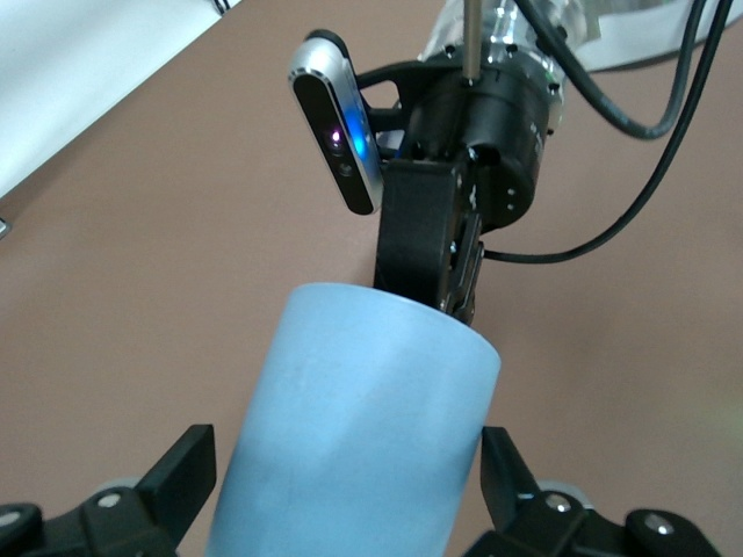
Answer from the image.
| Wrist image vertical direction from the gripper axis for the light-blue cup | Up |
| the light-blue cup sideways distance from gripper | 0.3 inches right |
